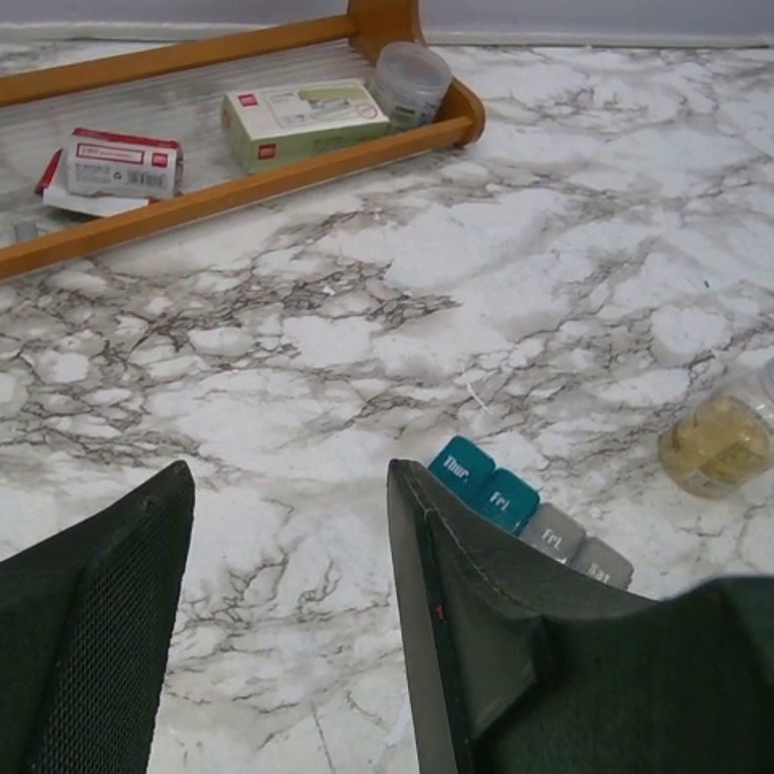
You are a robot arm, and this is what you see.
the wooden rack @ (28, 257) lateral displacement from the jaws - 16.6 cm left
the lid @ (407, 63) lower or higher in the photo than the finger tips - higher
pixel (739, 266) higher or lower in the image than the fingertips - higher
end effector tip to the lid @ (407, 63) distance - 44.7 cm
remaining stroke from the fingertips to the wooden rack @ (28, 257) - 22.3 cm
